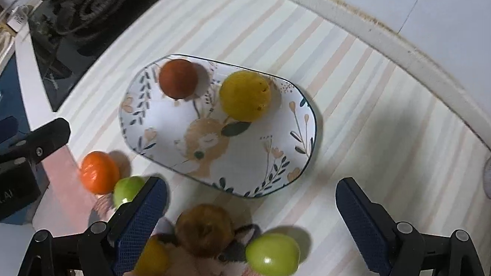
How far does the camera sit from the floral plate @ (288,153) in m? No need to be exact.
About 0.28 m

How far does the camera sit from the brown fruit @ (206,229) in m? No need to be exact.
About 0.21 m

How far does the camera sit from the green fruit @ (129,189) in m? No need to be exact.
About 0.24 m

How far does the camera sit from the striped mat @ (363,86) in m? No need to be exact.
About 0.31 m

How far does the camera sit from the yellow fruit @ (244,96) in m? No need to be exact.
About 0.25 m

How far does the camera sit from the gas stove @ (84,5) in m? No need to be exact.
About 0.43 m

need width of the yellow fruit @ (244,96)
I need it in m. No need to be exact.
About 0.06 m

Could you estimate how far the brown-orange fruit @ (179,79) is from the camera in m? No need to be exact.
About 0.28 m

